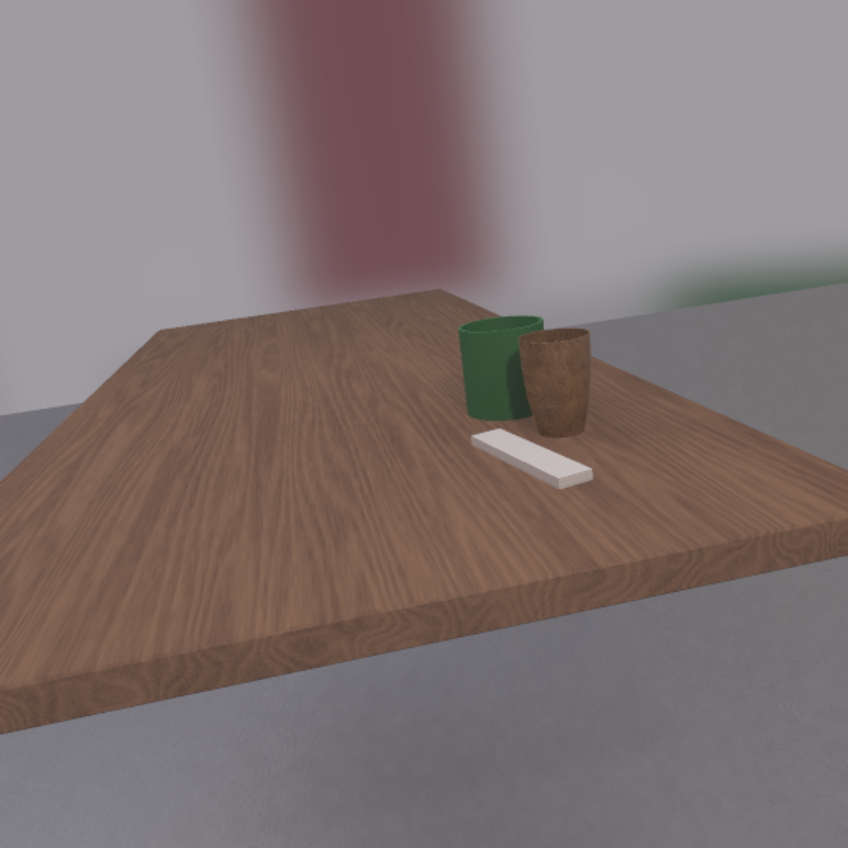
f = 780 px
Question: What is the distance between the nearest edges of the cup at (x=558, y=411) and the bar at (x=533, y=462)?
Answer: 2.8 cm

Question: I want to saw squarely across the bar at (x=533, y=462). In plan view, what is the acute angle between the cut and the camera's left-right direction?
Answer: 22°

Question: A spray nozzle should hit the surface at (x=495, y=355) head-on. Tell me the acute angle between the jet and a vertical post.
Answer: 90°

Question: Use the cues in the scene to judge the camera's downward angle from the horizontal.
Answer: 16°

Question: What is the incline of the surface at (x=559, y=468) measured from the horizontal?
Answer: 1°

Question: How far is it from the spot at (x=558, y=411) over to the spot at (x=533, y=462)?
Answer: 8.6 cm

